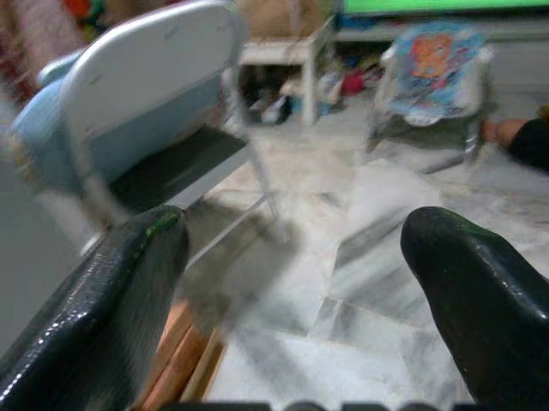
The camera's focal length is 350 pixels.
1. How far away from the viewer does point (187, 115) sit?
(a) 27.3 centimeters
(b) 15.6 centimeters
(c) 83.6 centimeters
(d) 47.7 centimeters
c
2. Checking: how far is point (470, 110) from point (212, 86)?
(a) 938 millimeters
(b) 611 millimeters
a
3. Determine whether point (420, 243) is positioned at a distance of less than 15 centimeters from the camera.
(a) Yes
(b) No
a
